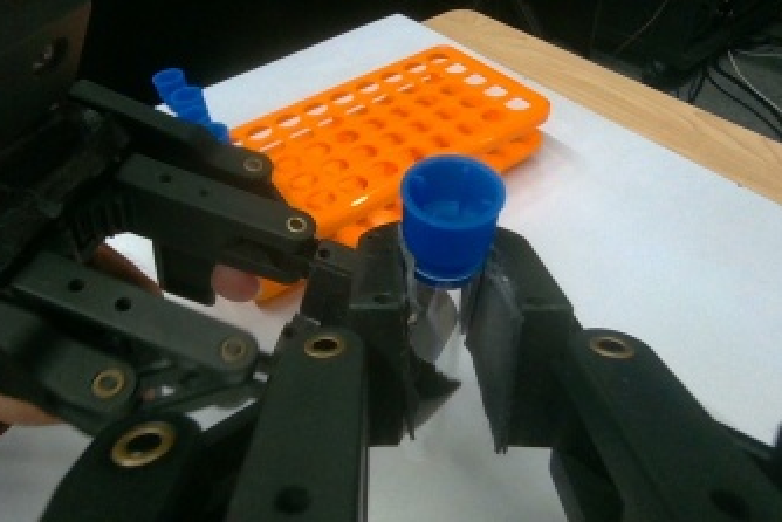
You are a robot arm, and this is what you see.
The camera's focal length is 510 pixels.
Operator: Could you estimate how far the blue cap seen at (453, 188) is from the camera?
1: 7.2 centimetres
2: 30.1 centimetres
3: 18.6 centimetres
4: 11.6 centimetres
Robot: 1: 7.2 centimetres
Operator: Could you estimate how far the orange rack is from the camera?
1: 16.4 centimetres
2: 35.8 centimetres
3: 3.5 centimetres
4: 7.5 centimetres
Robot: 2: 35.8 centimetres
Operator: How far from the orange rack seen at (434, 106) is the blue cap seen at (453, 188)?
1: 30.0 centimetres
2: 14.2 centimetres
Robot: 1: 30.0 centimetres
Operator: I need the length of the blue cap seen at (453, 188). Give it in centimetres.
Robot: 1.9 centimetres
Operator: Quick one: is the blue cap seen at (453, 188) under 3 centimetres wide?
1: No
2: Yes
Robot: 2: Yes
